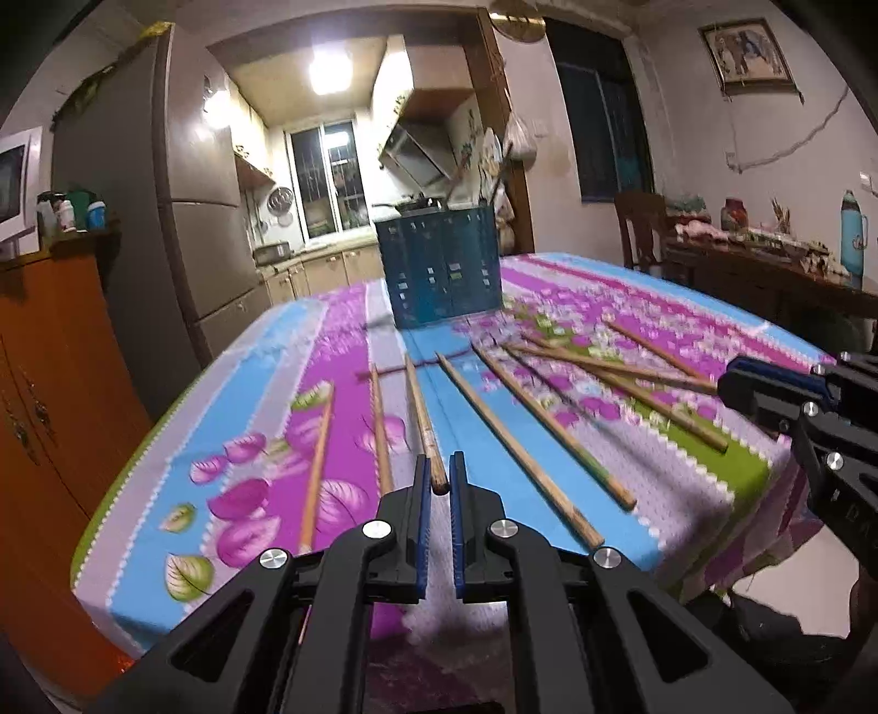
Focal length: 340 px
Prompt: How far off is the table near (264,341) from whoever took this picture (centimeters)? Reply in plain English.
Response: Looking through the camera, the table near (264,341) is about 50.3 centimeters away.

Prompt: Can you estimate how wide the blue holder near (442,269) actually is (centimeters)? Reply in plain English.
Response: Measured across, the blue holder near (442,269) comes to 14.7 centimeters.

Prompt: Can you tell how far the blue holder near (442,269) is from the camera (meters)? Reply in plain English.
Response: Measured from the camera, the blue holder near (442,269) is 0.395 meters away.

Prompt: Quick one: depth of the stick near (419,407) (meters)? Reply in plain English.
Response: The estimated depth of the stick near (419,407) from the camera is 0.245 meters.

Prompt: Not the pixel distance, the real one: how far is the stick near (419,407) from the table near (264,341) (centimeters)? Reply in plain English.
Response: distance from the stick near (419,407) to the table near (264,341) is roughly 38.3 centimeters

